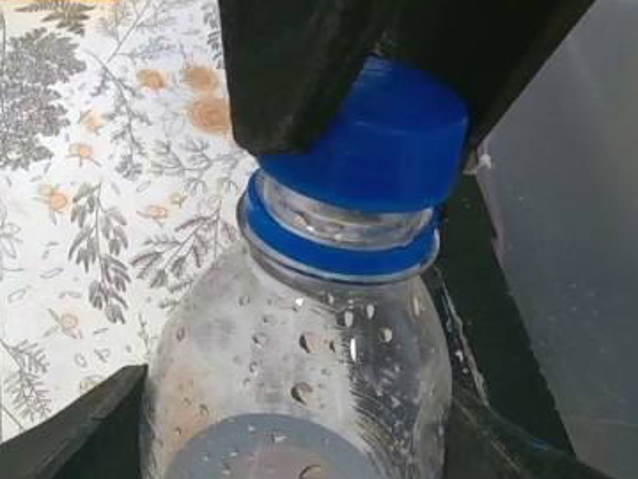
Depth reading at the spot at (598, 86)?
73.0 centimetres

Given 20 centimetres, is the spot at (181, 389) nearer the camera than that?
yes

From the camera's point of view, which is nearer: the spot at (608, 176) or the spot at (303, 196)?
the spot at (303, 196)

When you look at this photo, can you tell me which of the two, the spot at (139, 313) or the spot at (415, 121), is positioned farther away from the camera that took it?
the spot at (139, 313)

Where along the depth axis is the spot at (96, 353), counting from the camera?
38.4 centimetres

